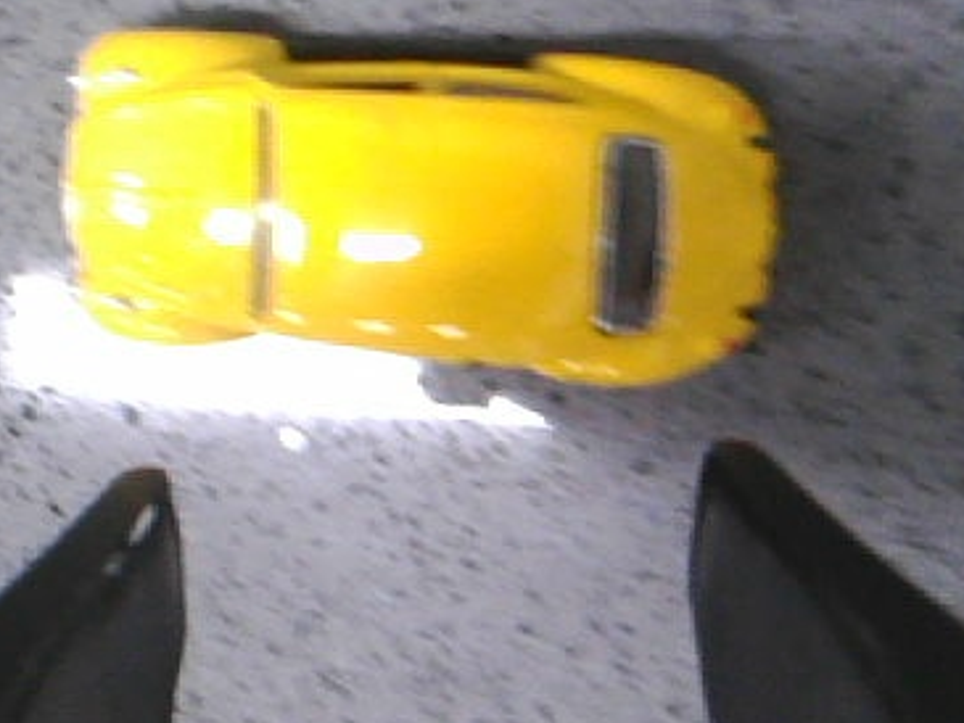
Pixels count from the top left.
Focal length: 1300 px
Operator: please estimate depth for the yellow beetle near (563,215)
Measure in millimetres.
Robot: 170 mm
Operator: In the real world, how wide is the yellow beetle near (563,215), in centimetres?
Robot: 4.0 cm
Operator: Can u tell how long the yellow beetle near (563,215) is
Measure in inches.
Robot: 4.0 in
